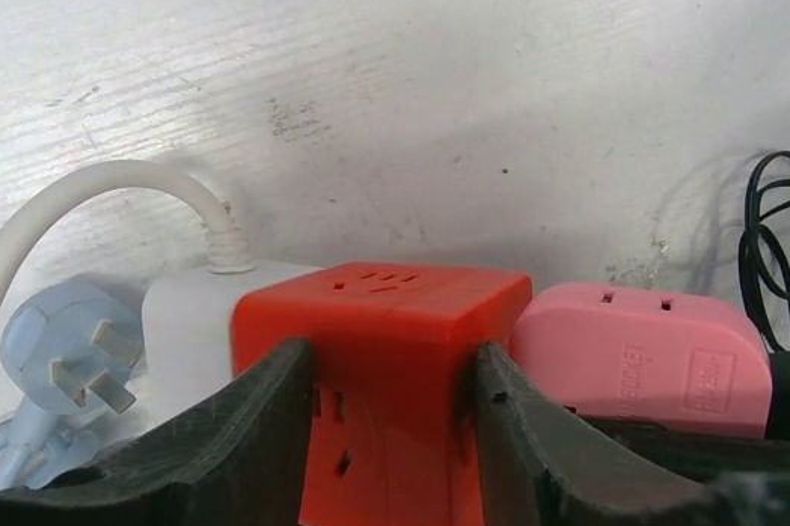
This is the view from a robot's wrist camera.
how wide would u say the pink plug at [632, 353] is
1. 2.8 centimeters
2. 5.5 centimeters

1

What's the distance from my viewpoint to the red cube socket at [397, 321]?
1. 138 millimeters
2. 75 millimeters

1

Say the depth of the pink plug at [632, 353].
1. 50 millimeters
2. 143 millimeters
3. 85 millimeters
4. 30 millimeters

2

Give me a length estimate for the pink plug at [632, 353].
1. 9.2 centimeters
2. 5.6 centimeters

2

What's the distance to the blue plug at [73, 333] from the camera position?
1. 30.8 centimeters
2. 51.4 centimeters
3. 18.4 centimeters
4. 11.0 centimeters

3

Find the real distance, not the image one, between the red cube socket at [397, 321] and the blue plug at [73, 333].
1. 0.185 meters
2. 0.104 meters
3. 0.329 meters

2

